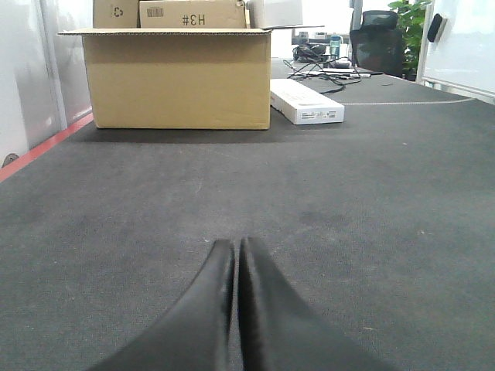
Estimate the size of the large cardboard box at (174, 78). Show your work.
True size ≈ 43.9 cm
Opposite edges: (88, 78), (269, 78)
Size in pixels = 269 − 88 = 181 px
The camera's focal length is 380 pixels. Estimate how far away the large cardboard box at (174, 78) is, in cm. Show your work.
Depth = focal length × true size ÷ size in pixels = 380 × 43.9 ÷ 181 = 92.2 cm
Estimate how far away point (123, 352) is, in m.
0.06
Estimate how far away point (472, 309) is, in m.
0.36
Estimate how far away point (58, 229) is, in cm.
50.3
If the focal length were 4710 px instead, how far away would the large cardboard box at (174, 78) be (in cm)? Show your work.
Depth = focal length × true size ÷ size in pixels = 4710 × 43.9 ÷ 181 = 1142.4 cm
